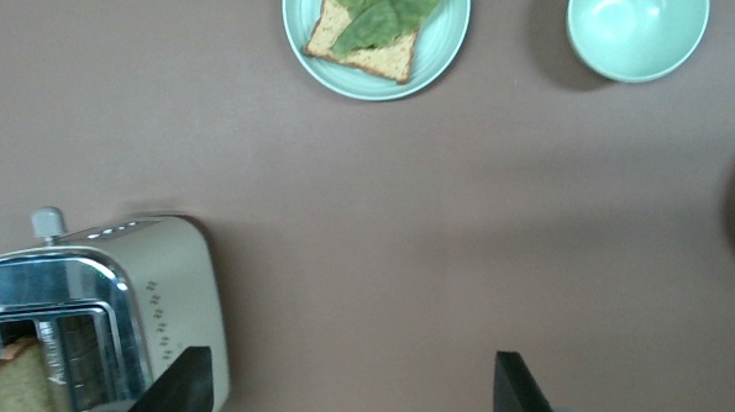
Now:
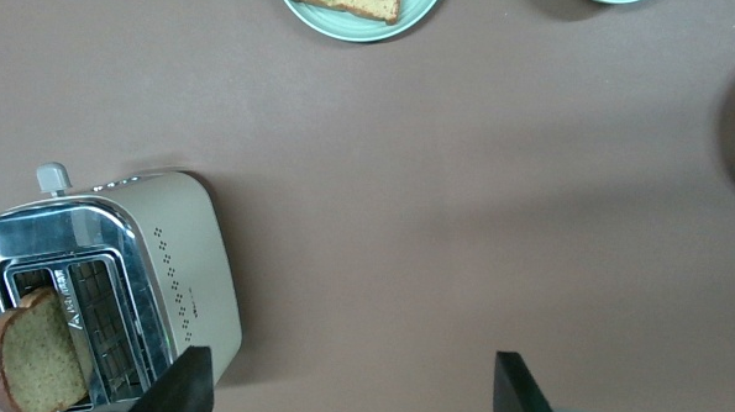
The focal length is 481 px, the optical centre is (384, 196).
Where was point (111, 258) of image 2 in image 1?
[101, 313]
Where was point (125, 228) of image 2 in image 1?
[117, 282]
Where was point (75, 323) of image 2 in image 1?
[57, 378]
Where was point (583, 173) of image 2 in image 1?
[586, 243]
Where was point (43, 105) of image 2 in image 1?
[47, 141]
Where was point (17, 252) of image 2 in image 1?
[4, 300]
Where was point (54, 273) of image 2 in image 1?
[40, 324]
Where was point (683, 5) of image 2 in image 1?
[692, 83]
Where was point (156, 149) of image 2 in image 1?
[156, 192]
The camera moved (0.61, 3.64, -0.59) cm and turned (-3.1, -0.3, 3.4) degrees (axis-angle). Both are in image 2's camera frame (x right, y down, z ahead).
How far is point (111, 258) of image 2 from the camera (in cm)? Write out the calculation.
Same point in image 1: (101, 313)
Lens distortion: small
Corrected for the turn = (101, 313) rotated by (3.1, 0.3, -3.4) degrees = (114, 302)
Parallax in y = 302 - 258 = 44 px
Pixels from centre = 302 - 196 = 106 px
Depth = (focal length * move down - pixels from centre * move ahead) / parallax = (481 * 3.64 - 106 * (-0.59)) / 44 = (1750.84 - (-62.54)) / 44 = 1813.38 / 44 = 41.2 cm
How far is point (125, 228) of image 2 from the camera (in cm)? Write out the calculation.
Same point in image 1: (117, 282)
Lens distortion: small
Corrected for the turn = (117, 282) rotated by (3.1, 0.3, -3.4) degrees = (127, 271)
Parallax in y = 271 - 228 = 43 px
Pixels from centre = 271 - 196 = 75 px
Depth = (focal length * move down - pixels from centre * move ahead) / parallax = (481 * 3.64 - 75 * (-0.59)) / 43 = (1750.84 - (-44.25)) / 43 = 1795.09 / 43 = 41.7 cm
